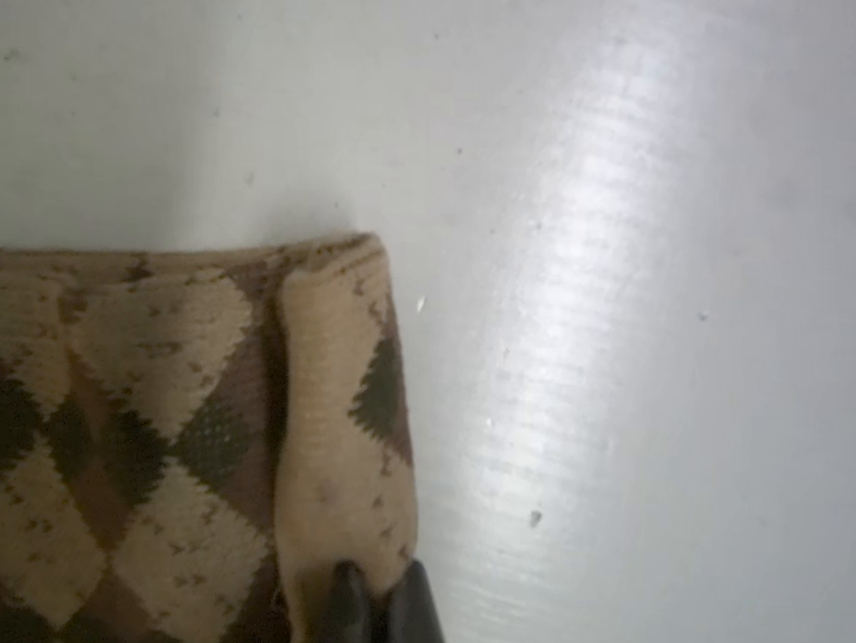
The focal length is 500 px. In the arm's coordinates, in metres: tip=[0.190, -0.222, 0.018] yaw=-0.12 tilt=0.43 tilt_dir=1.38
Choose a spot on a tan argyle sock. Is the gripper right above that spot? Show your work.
Tan argyle sock: at (22, 478)
Going straight down, the gripper lands at: (374, 556)
Offset right in the image ~ -0.068 m
Offset up in the image ~ 0.020 m
Image right, in the arm's axes = (cos(yaw), sin(yaw)) = (cos(-0.12), sin(-0.12)) = (0.993, -0.120)
Image up, in the arm's axes = (-sin(yaw), cos(yaw)) = (0.120, 0.993)
Move = offset right * image right + offset up * image up = -0.068 * (0.993, -0.120) + 0.020 * (0.120, 0.993) = (-0.065, 0.028) m
Target = tip + move = (0.190, -0.222) + (-0.065, 0.028) = (0.125, -0.194) m
Distance to move = sqrt((-0.065)**2 + 0.028**2) = 0.071 m
Lined up (within 0.02 m)? 0.071 >= 0.02, so no
